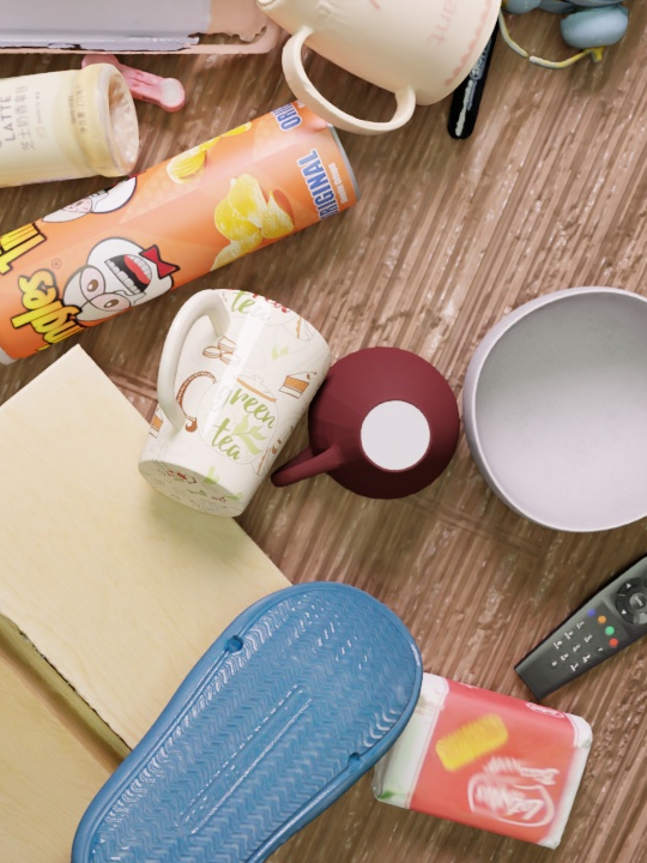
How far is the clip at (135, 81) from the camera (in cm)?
60.5
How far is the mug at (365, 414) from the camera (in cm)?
59.6
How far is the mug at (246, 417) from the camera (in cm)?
55.8
